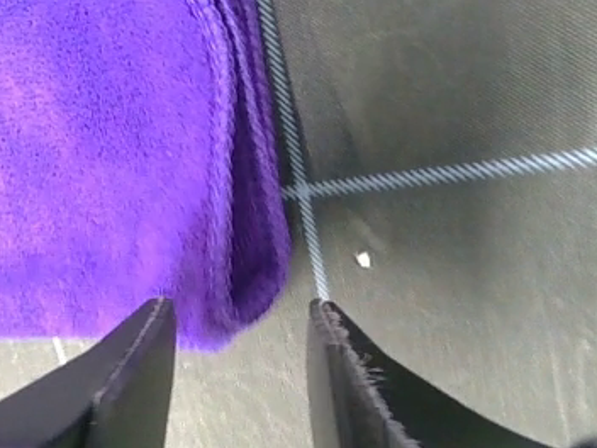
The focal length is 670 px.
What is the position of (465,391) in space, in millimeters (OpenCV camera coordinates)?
(42, 42, 170)

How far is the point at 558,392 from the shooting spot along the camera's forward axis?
0.160m

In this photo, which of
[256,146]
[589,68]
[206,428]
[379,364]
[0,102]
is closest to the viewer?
[379,364]

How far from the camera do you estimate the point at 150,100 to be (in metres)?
0.169

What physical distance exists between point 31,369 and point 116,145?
0.108m

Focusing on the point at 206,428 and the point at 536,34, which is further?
the point at 206,428

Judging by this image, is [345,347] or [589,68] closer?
[345,347]

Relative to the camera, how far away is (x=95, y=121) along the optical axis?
177mm

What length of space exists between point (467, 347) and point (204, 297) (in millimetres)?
67

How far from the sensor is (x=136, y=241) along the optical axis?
0.183 m

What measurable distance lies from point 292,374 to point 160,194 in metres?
0.063

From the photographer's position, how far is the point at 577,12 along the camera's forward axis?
136 mm

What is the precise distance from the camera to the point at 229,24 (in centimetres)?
15.4

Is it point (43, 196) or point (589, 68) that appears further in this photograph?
point (43, 196)

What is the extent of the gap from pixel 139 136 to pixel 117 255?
0.036 meters

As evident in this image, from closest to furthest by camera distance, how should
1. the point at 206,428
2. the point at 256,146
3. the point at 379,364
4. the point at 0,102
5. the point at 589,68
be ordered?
the point at 379,364 → the point at 589,68 → the point at 256,146 → the point at 0,102 → the point at 206,428

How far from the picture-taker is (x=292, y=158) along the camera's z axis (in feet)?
0.555

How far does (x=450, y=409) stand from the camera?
89mm

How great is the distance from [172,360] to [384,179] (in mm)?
66

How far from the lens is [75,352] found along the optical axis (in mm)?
224

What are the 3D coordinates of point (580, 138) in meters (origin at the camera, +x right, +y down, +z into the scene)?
(0.058, -0.018, 0.142)

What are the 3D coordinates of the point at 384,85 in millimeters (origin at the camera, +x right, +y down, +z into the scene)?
(19, -32, 155)
